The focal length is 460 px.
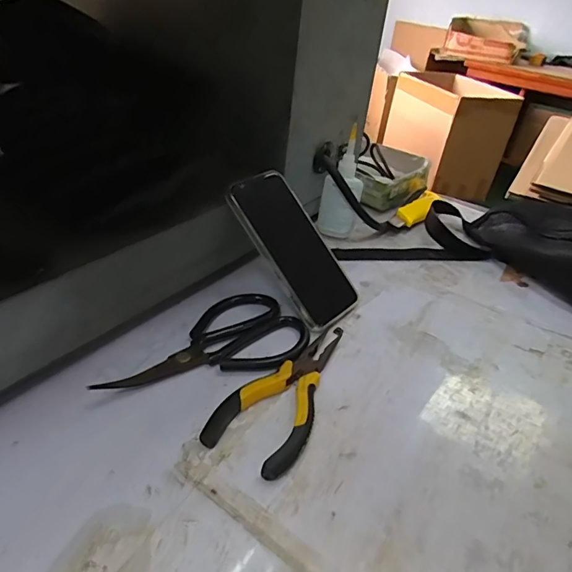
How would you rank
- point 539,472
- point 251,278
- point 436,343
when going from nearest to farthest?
point 539,472 < point 436,343 < point 251,278

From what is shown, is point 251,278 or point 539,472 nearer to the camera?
point 539,472

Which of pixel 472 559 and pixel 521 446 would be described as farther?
pixel 521 446

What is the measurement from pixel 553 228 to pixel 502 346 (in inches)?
8.10

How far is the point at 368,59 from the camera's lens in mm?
573

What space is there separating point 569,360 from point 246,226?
0.334 meters

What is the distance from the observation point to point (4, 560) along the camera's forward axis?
25.6 cm

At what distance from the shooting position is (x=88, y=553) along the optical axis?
262mm

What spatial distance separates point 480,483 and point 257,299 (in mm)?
248

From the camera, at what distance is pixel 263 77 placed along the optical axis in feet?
1.501

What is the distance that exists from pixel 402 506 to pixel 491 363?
18.6cm

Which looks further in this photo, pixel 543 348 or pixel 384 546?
pixel 543 348

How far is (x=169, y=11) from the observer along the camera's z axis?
1.570 feet

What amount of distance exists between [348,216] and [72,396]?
1.254ft

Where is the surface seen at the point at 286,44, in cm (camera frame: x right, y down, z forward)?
(0.0, -22.4, 42.7)

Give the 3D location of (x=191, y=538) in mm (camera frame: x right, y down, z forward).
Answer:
(-56, 150, 275)

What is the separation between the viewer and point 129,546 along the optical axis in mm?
267

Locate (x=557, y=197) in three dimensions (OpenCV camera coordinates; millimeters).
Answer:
(415, -136, 705)

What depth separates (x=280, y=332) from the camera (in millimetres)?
437

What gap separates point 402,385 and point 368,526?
0.131 m

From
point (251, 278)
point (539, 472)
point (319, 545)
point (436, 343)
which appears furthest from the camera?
point (251, 278)

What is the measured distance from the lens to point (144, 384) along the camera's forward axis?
14.11 inches

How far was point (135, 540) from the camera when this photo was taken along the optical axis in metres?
0.270
